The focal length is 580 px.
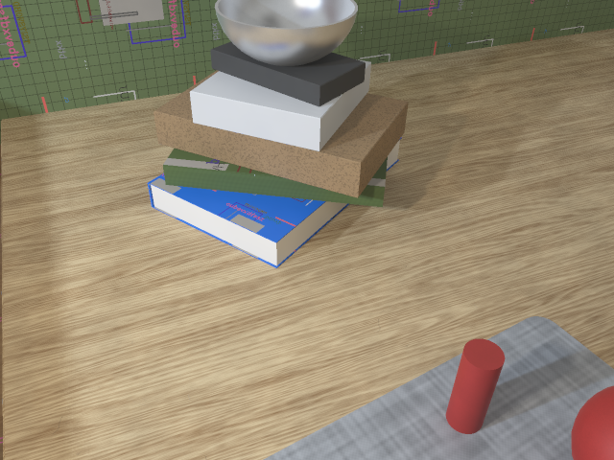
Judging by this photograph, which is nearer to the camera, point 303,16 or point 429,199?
point 303,16

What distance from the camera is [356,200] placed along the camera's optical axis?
0.576m

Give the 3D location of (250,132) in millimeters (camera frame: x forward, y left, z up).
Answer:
(554, 54, 93)

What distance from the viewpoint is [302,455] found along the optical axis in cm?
39.6

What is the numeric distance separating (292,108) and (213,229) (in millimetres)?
146

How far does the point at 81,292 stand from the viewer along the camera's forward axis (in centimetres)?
51.8

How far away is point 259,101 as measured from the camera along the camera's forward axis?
0.541 meters

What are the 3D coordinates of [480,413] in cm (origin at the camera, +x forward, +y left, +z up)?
(39.7, -11.9, -12.6)

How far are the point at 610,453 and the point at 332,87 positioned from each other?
0.363 m

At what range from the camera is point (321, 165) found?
541 mm

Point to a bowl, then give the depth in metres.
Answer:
(286, 40), 0.503 metres

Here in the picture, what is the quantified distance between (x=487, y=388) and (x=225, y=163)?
33.8 cm

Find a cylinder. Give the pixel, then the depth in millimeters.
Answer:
[474,385], 380 millimeters

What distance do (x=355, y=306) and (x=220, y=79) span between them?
262 millimetres

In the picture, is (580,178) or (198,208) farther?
(580,178)

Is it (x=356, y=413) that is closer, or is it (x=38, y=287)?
(x=356, y=413)

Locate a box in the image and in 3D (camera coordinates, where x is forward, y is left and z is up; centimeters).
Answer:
(293,80), at (53.6, 1.3, 13.9)

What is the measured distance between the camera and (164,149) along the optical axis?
72.2cm

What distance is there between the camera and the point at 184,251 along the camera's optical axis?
566 mm

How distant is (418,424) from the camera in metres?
0.417
